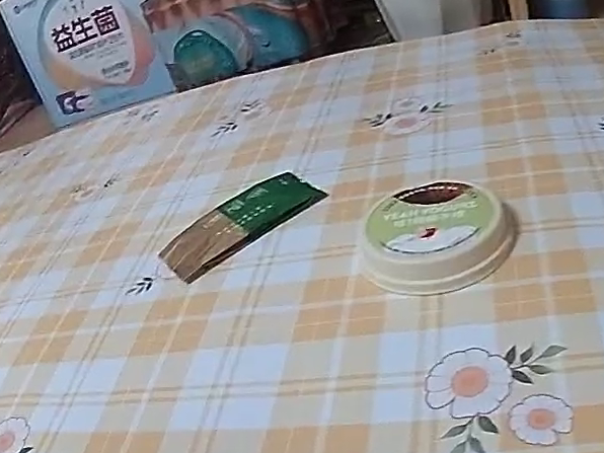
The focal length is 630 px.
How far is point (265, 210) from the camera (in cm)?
40.8
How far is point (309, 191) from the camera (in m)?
0.424
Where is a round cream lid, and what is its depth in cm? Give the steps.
Position in the image: (439, 237)
Endpoints: (361, 257), (513, 219)
Size in pixels = √((513 - 361)² + (257 - 219)²) = 157 px
Actual size ≈ 8.4 cm
Distance = focal length · actual size / size in pixels = 630 · 8.4 / 157 = 33.7 cm
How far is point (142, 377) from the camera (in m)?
0.327
